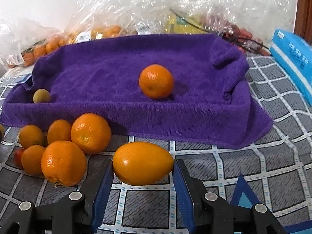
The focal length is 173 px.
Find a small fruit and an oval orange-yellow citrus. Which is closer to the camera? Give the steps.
Small fruit: at (41, 96), depth ≈ 22.7 cm
Oval orange-yellow citrus: at (143, 163), depth ≈ 10.7 cm
Compare the depths: 10.7 < 22.7
Closer to the camera: oval orange-yellow citrus
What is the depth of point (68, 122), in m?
0.179
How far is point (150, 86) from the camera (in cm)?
19.5
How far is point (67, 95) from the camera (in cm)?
24.8
